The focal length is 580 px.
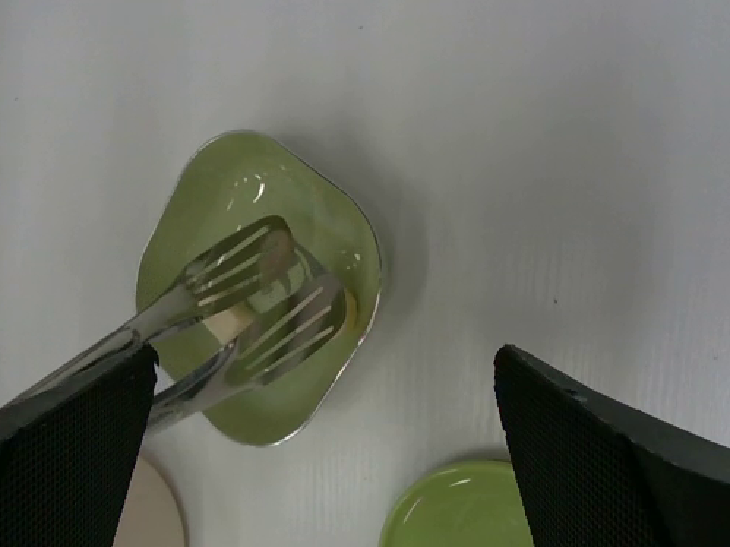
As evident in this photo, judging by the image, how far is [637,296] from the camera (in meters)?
0.237

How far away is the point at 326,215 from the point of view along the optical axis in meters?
0.297

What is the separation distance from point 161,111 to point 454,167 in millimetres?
208

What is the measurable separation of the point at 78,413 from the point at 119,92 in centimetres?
34.9

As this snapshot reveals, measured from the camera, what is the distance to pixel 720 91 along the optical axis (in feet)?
0.738

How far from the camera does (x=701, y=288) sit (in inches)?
8.90

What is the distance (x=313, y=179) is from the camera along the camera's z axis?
0.288 meters

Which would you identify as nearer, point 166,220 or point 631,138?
point 631,138

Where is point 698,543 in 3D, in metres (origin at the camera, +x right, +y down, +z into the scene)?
(0.039, 0.032, 0.069)

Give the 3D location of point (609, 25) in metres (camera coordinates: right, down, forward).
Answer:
(0.102, -0.104, 0.244)

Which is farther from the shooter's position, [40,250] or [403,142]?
[40,250]

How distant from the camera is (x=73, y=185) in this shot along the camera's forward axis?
414 mm

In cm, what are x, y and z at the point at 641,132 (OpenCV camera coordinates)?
(11.2, -5.7, 23.8)

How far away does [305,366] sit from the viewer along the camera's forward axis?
0.997 feet

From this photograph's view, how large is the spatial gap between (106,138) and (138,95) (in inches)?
1.66

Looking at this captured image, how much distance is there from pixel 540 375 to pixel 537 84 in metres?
0.176

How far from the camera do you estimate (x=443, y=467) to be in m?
0.274

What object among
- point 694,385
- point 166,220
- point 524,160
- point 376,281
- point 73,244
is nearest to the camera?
point 694,385

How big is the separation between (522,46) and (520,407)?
18.8 cm

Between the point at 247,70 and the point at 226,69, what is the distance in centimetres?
1.8

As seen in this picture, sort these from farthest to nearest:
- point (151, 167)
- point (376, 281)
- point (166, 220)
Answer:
point (151, 167) → point (166, 220) → point (376, 281)

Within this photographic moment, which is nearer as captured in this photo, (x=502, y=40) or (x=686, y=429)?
(x=686, y=429)

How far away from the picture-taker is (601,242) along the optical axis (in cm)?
24.4
